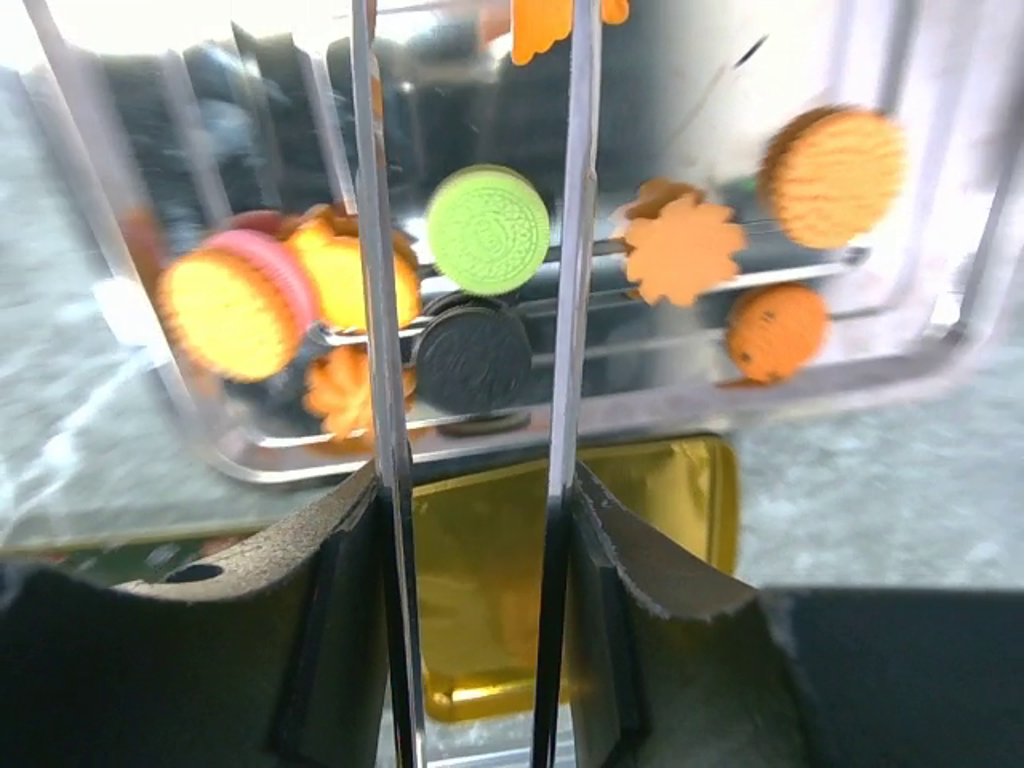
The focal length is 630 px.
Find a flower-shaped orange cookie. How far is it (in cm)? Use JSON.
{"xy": [680, 256], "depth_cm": 22.9}
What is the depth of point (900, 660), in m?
0.03
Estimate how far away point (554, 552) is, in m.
0.11
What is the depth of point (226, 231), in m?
0.22
